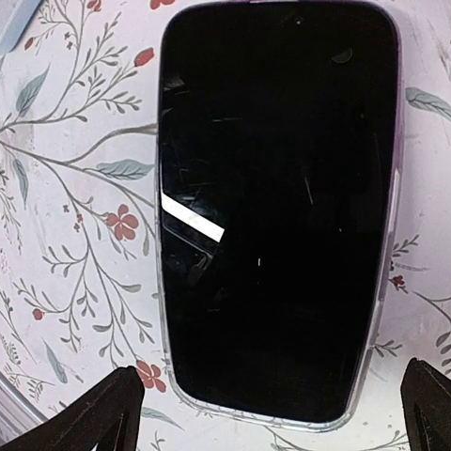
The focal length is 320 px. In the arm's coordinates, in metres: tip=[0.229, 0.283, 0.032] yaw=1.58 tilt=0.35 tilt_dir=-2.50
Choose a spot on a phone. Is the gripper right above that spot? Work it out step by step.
Phone: at (280, 145)
Going straight down, the gripper lands at: (279, 363)
Offset right in the picture ≈ 0.003 m
Offset up in the picture ≈ 0.074 m
Picture right, in the arm's axes = (cos(yaw), sin(yaw)) = (cos(1.58), sin(1.58)) = (-0.009, 1.000)
Picture up, in the arm's axes = (-sin(yaw), cos(yaw)) = (-1.000, -0.009)
Move = offset right × picture right + offset up × picture up = 0.003 × (-0.009, 1.000) + 0.074 × (-1.000, -0.009) = (-0.074, 0.002) m
Goal = tip + move = (0.229, 0.283) + (-0.074, 0.002) = (0.155, 0.285) m
Distance to move = √((-0.074)² + 0.002²) = 0.074 m
Lined up (within 0.02 m)? 0.074 ≥ 0.02, so no
